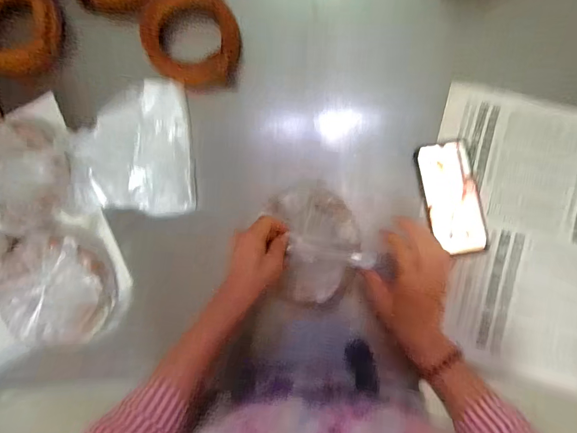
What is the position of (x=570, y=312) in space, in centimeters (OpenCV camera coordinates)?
(39.4, 13.5, 49.4)

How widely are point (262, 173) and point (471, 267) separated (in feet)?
1.263

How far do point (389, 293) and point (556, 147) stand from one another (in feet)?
1.161

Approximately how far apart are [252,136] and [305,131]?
102 mm

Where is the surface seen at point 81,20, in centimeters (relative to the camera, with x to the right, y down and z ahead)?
(-35.7, -33.8, 62.5)

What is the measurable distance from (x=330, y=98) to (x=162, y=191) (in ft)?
1.120

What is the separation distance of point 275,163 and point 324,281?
0.284 m

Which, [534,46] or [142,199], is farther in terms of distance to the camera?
[534,46]

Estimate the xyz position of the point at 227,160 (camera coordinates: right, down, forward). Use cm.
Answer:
(-10.9, -10.1, 64.3)

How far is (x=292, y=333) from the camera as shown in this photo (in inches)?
20.64

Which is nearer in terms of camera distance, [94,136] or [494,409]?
[494,409]

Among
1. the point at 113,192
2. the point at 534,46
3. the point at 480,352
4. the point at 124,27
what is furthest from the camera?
the point at 534,46

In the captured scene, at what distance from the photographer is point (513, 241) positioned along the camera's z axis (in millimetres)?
511

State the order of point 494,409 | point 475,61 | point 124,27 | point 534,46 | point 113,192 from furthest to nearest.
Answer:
point 475,61 > point 534,46 > point 124,27 > point 113,192 > point 494,409

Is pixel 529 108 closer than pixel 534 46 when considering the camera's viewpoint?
Yes

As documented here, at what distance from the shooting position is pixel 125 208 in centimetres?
55.9

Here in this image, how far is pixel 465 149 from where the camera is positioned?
0.521 metres

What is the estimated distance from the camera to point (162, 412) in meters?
0.343

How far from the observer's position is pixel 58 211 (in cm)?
54.4

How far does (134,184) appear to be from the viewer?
0.562 m

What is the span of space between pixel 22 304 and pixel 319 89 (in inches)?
22.92

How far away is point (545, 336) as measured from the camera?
49.5 centimetres

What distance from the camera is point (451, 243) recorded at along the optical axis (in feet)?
1.666
